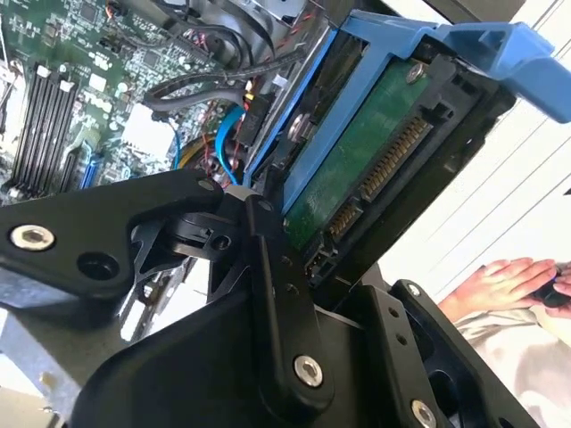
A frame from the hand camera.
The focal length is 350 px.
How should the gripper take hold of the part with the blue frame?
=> Grip it by the blue plastic frame and keep clear of the connector pins and the exposed circuit board.
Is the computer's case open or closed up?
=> It's open, with the circuit board and cables inside exposed.
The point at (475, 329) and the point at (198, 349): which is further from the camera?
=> point at (475, 329)
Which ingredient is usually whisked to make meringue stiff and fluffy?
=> Egg whites
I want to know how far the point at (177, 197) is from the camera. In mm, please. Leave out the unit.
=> 97
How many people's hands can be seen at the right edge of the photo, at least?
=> At least one hand is visible there.
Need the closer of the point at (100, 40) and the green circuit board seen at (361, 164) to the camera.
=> green circuit board seen at (361, 164)
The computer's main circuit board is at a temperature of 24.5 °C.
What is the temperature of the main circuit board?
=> The main circuit board is at 24.5 °C.
